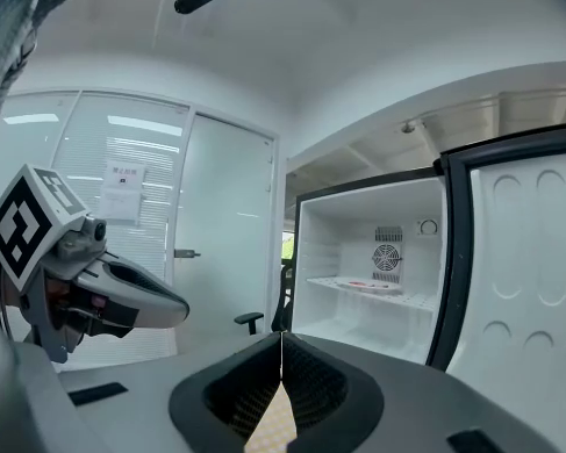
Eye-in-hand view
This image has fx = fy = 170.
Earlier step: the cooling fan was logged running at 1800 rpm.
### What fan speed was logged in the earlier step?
1800 rpm

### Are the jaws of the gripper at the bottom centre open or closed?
Closed, or nearly so, at the tips

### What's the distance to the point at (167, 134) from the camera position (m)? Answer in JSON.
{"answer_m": 1.31}

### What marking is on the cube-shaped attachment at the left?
A black-and-white square marker pattern

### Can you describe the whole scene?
A small fridge or cooler stands open on the right, with a light interior and a wire shelf holding a flat item. To the left are frosted glass panels and a door, with papers posted on the glass. A gripper is in the foreground, and another gripper-like device with a black-and-white marker is at the left.

